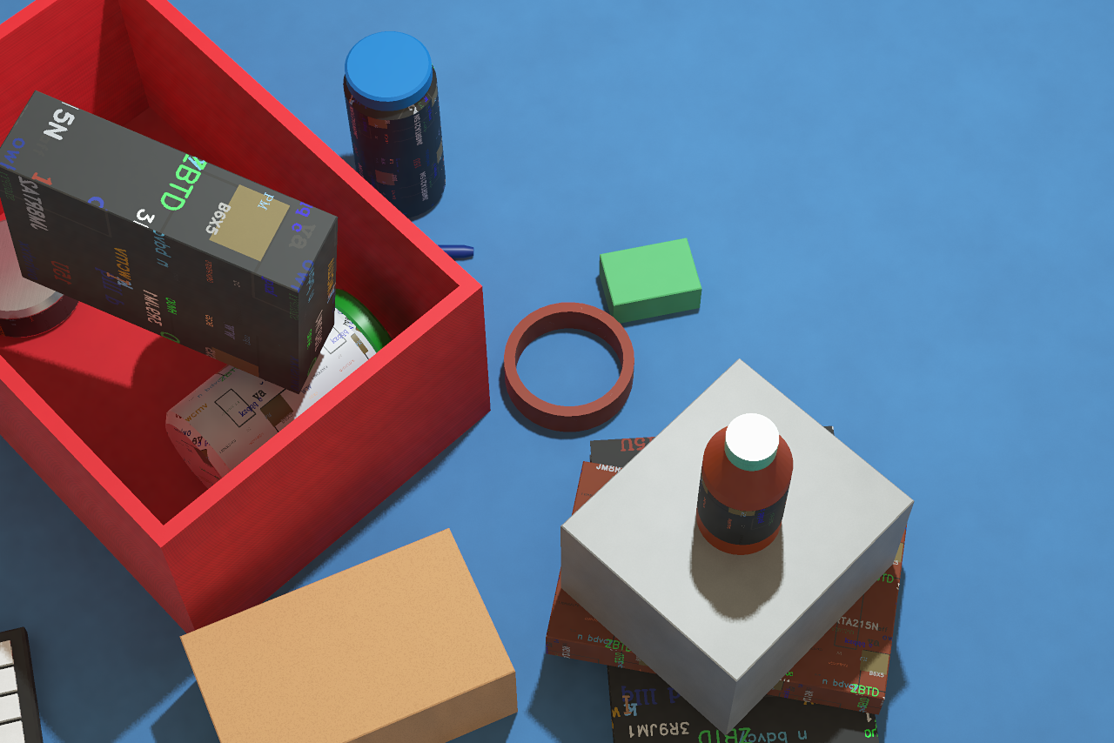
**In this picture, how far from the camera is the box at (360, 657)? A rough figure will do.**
About 132 cm.

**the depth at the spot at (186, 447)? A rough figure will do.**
About 141 cm.

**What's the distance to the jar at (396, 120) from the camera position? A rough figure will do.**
About 145 cm.

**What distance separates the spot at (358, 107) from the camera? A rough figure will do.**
About 145 cm.

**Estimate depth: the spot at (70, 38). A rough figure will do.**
About 149 cm.

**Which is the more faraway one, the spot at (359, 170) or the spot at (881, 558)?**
The spot at (359, 170).

